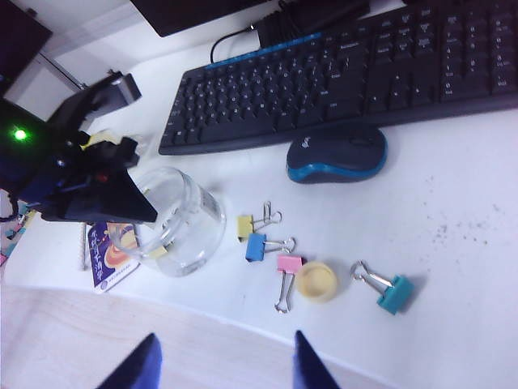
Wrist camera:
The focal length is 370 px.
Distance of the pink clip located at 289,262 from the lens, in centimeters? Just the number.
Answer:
32
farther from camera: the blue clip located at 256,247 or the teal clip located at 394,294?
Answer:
blue clip
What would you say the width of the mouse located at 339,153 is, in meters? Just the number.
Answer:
0.05
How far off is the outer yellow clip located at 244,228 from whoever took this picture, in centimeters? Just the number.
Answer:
37
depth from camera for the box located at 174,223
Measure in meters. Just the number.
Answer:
0.35
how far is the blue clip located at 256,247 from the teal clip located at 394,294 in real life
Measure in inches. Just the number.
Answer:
5
